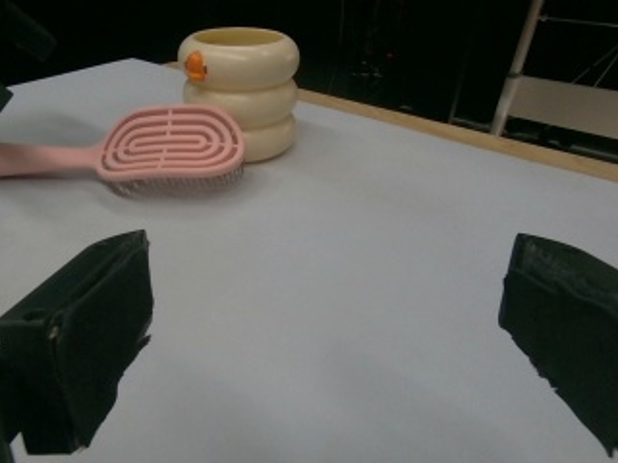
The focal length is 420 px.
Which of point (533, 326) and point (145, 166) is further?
point (145, 166)

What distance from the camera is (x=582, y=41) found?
1499 millimetres

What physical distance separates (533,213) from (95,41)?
1.344 meters

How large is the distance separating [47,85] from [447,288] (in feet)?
1.873

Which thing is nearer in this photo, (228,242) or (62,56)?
(228,242)

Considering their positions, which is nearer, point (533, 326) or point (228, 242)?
point (533, 326)

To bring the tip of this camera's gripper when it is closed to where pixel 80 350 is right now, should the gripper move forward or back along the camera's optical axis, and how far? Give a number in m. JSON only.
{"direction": "back", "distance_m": 0.049}

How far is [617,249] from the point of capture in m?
0.292

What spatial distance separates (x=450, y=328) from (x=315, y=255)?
9.2cm

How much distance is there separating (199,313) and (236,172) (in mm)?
157

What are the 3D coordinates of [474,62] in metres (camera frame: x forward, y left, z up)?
(1.573, -0.604, 0.621)

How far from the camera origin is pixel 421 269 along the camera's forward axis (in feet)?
0.876

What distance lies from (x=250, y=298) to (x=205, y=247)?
0.056 m

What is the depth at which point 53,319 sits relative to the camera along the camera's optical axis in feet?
0.192

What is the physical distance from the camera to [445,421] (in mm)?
184

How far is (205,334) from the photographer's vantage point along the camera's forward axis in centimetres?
21.5

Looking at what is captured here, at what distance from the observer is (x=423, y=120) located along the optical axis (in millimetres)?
535

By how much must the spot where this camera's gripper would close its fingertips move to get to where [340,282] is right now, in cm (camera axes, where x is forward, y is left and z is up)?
(14.1, -1.7, -2.4)

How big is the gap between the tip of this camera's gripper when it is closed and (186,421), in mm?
112

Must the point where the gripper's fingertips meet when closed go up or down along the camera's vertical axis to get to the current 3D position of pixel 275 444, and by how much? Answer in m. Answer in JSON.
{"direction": "down", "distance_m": 0.081}

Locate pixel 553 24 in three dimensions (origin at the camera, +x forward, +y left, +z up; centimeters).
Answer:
(147.8, -83.2, 71.0)

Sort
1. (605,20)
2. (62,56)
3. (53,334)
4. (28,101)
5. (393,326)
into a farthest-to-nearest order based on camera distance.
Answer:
(605,20), (62,56), (28,101), (393,326), (53,334)

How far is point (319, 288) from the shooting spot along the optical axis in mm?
248

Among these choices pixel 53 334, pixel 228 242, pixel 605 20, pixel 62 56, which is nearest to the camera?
pixel 53 334

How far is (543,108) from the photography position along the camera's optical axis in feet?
5.172

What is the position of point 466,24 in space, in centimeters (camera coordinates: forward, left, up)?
(153.4, -56.2, 74.5)

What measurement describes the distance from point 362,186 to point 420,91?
1692mm
